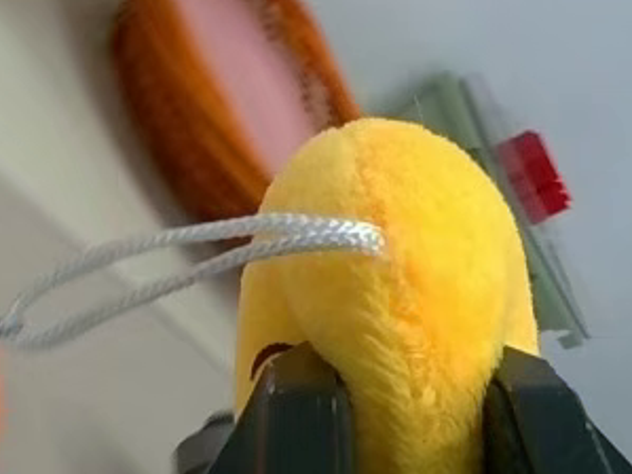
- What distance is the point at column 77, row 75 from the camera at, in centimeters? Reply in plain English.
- From where the picture was taken, the point at column 77, row 75 is about 37.0 cm away.
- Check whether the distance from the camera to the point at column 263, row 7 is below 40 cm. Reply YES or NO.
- NO.
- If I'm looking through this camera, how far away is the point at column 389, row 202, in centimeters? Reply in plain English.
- Seen from the camera, the point at column 389, row 202 lies at a depth of 8.0 cm.
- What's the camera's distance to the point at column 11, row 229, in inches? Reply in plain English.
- Measured from the camera, the point at column 11, row 229 is 11.2 in away.
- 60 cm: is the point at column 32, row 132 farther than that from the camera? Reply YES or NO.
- NO.
